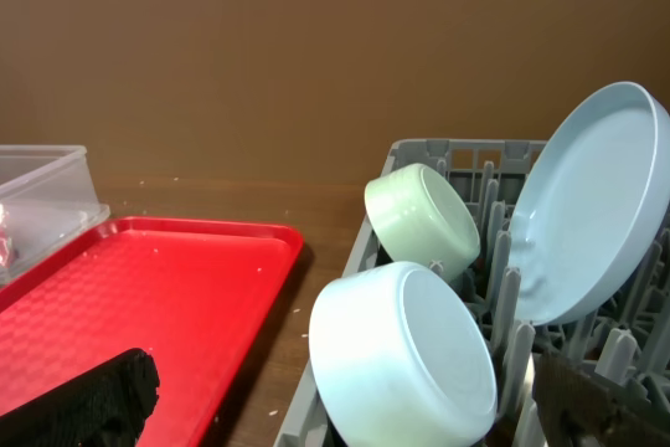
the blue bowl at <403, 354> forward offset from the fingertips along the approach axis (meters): 0.08
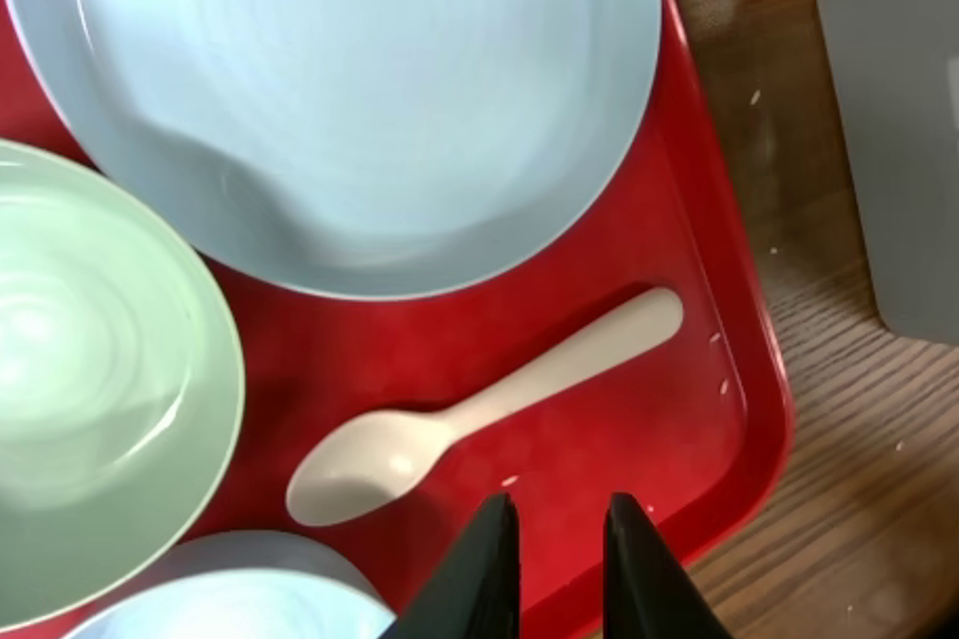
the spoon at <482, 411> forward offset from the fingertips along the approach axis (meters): 0.13
